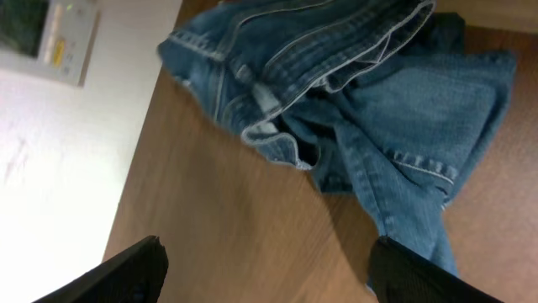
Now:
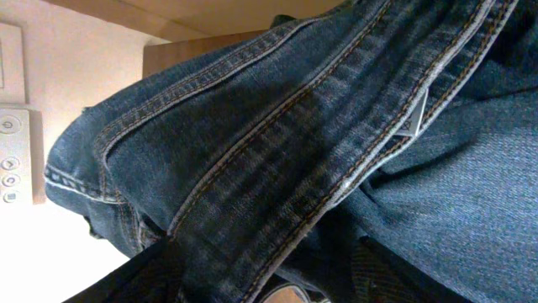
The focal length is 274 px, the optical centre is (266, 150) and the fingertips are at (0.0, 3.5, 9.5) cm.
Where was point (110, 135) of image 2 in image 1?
[248, 14]
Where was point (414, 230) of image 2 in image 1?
[366, 111]
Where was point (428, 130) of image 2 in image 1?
[382, 63]
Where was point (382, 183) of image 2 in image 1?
[355, 87]
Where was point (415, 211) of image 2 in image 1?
[368, 100]
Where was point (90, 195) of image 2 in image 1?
[206, 51]
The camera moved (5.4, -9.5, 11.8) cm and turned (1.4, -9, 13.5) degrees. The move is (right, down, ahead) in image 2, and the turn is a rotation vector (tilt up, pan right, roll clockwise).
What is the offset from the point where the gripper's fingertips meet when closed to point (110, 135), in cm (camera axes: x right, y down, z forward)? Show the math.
Same point in image 1: (248, 14)
Lens distortion: small
Without the rotation = (248, 14) rotated by (-1.4, 9, -13.5) degrees = (261, 26)
Shift in x = 261 − 110 = 151 px
Pixels from centre = 261 − 266 = -5 px
Depth = (focal length × move right − pixels from centre × move ahead) / shift = (274 × 5.4 − (-5) × 11.8) / 151 = (1479.6 − (-59)) / 151 = 1538.6 / 151 = 10.2 cm
Right of the camera = (x − centre x) × depth / focal length = (110 − 266) × 10.2 / 274 = -5.8 cm
Down from the camera = (y − centre y) × depth / focal length = (135 − 150) × 10.2 / 274 = -0.6 cm
From the fingertips = (right, down, depth) − fingertips = (-5.8, -0.6, 10.2) − (0.0, 3.5, 9.5) = (-5.8, -4.1, 0.7) cm
Is that point where the fingertips would close? no
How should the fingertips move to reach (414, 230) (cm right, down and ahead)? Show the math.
Same point in image 1: (366, 111)
Lens distortion: small
Without the rotation = (366, 111) rotated by (-1.4, 9, -13.5) degrees = (405, 86)
Shift in y = 86 − 230 = -144 px
Pixels from centre = 86 − 150 = -64 px
Depth = (focal length × move down − pixels from centre × move ahead) / shift = (274 × (-9.5) − (-64) × 11.8) / (-144) = (-2603 − (-755.2)) / (-144) = -1847.8 / (-144) = 12.8 cm
Right of the camera = (x − centre x) × depth / focal length = (414 − 266) × 12.8 / 274 = 6.9 cm
Down from the camera = (y − centre y) × depth / focal length = (230 − 150) × 12.8 / 274 = 3.7 cm
From the fingertips = (right, down, depth) − fingertips = (6.9, 3.7, 12.8) − (0.0, 3.5, 9.5) = (6.9, 0.2, 3.3) cm
Is that point where the fingertips would close? no
